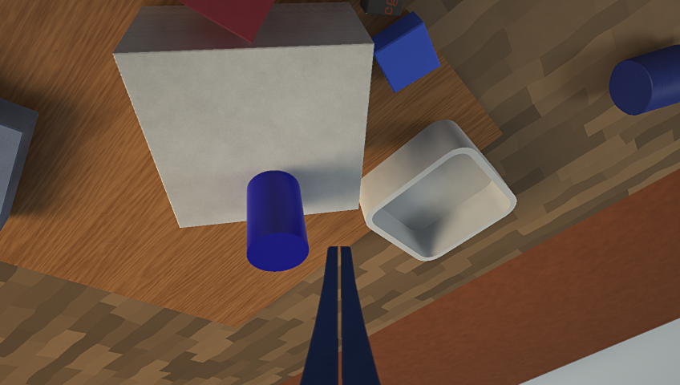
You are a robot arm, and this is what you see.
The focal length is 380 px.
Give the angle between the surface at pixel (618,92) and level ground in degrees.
90 degrees
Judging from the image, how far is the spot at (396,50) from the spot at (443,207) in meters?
0.181 m
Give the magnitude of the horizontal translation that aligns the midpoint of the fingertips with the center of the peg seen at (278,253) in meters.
0.054 m
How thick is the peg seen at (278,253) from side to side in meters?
0.032 m
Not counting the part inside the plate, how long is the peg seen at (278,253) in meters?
0.049 m
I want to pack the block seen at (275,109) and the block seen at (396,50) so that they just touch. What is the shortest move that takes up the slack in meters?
0.012 m
